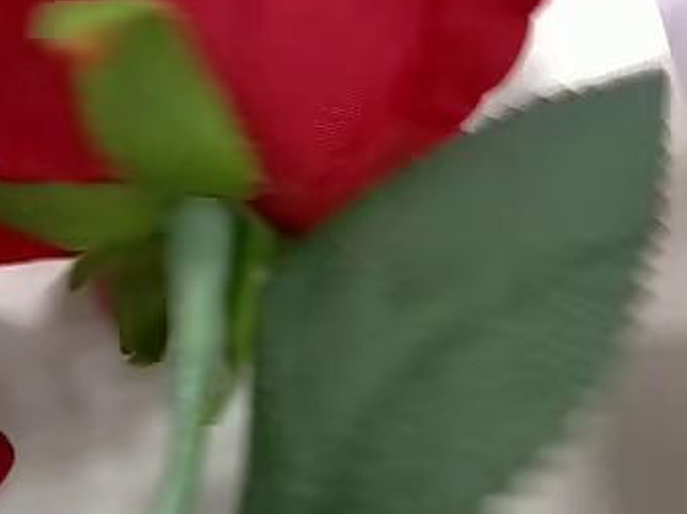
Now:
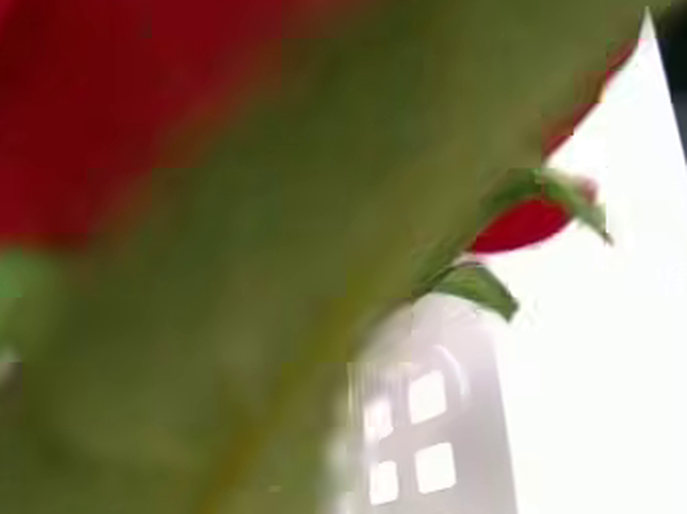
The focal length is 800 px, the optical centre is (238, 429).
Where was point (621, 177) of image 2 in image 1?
out of view
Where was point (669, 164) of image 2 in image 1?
out of view
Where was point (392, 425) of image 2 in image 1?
out of view
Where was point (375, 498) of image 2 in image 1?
out of view
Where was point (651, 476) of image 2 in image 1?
out of view
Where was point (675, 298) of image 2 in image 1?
out of view
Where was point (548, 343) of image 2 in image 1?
out of view
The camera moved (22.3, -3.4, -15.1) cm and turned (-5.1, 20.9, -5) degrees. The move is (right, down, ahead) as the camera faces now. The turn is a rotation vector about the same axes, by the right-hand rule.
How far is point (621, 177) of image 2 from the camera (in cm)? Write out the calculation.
Match in image 1: out of view, so can't triangulate
Depth ~ 40.1 cm
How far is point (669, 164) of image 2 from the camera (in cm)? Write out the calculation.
Match in image 1: out of view, so can't triangulate
Depth ~ 40.9 cm
